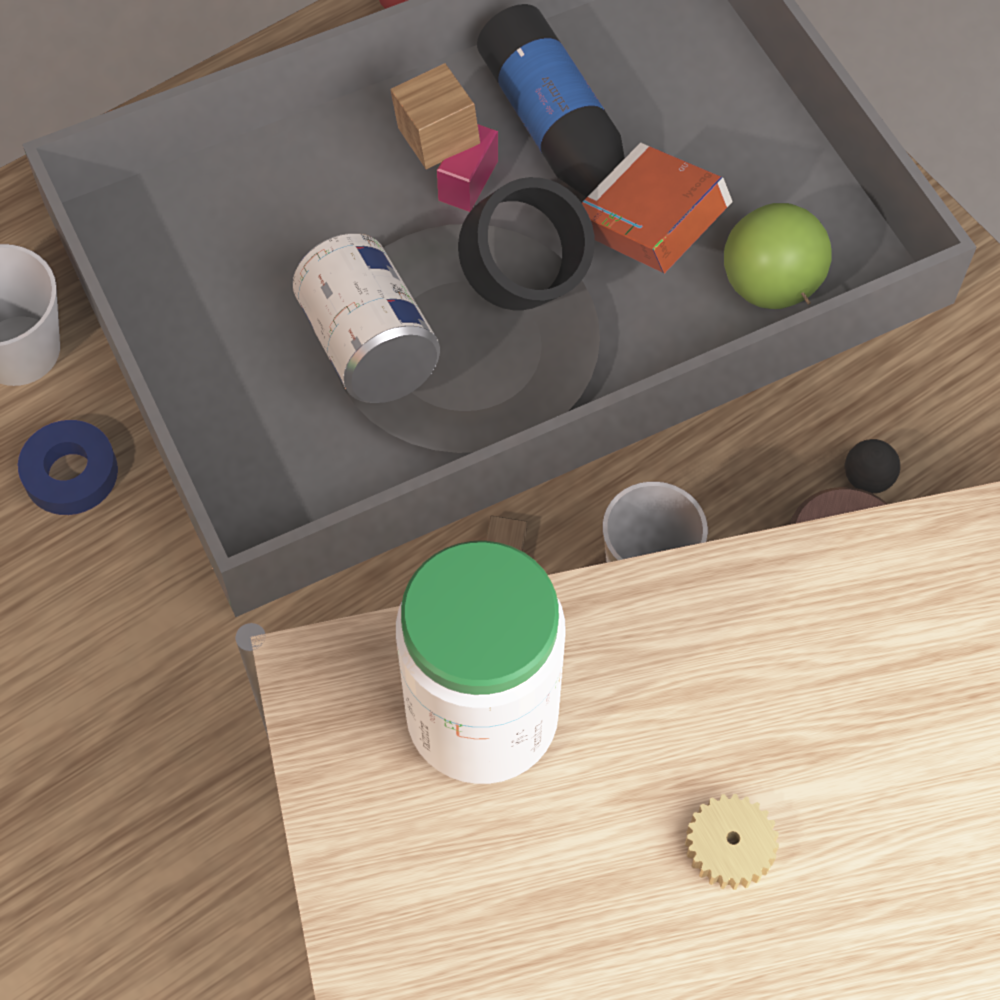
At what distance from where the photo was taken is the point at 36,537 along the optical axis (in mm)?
1321

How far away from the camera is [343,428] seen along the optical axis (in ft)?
4.457

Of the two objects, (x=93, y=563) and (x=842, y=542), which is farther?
(x=93, y=563)

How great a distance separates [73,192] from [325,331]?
287 mm

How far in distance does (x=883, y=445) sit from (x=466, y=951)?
58.6cm

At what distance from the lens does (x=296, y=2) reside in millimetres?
2593

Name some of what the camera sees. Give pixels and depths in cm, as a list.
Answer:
- jar (481,660): 79.9 cm

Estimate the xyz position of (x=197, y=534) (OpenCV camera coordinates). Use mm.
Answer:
(-218, 25, 1317)

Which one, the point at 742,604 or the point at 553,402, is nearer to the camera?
the point at 742,604

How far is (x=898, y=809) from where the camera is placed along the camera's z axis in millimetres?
905

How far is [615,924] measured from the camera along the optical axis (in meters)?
0.879

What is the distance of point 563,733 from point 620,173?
589 millimetres

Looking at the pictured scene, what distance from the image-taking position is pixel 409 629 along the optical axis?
0.805m

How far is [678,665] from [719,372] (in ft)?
1.401

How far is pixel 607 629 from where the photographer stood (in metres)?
0.949

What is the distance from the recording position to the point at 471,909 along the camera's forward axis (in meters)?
0.882

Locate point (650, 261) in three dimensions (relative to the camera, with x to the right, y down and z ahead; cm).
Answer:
(11.1, -17.6, 134.4)

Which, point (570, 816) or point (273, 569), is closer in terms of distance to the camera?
point (570, 816)
